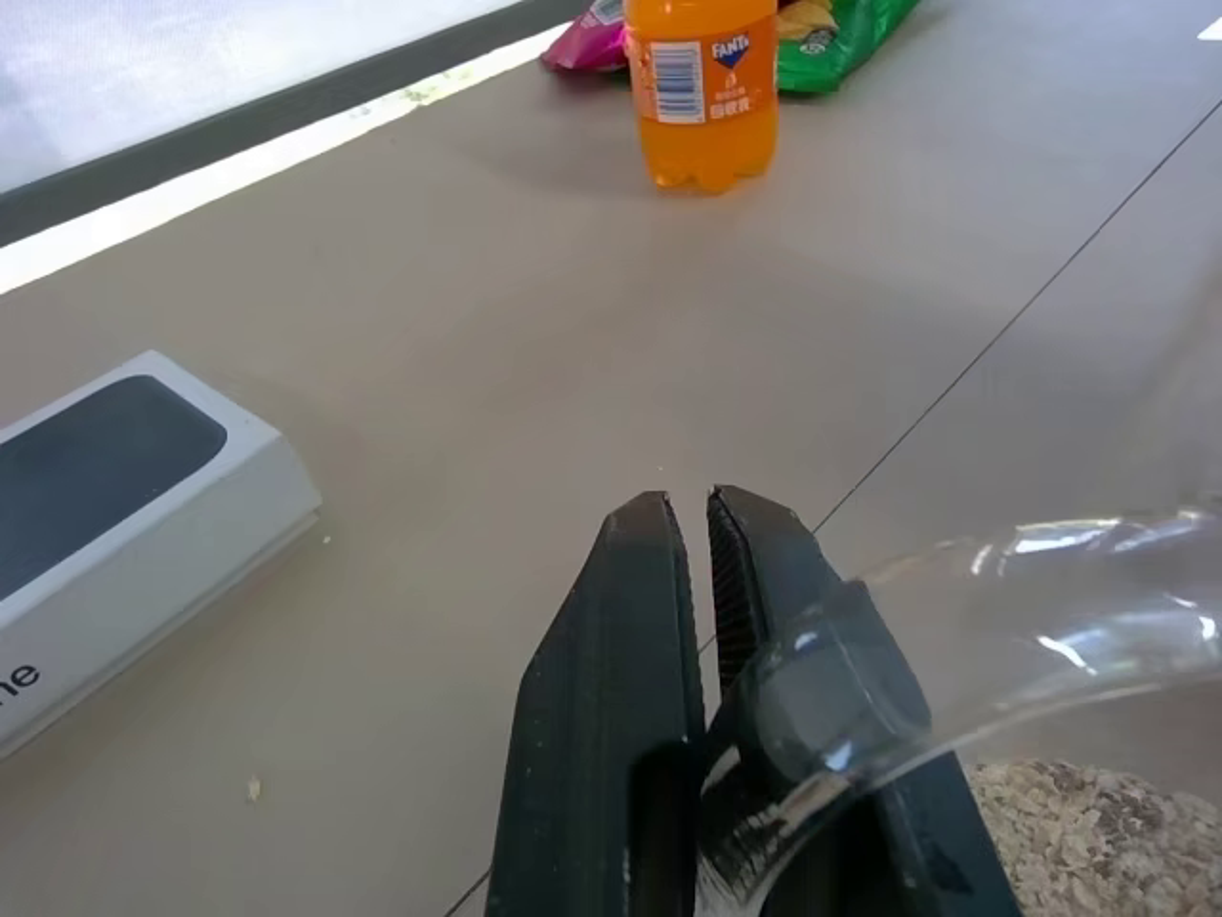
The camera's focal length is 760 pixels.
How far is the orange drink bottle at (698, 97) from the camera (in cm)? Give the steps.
Real size ~ 5.9 cm
Edges: (634, 97), (776, 97)
Apparent size = 776 - 634 = 142 px
Depth = focal length * real size / apparent size = 760 * 5.9 / 142 = 31.6 cm
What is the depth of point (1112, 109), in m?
0.327
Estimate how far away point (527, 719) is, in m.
0.065
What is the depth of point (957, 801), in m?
0.064
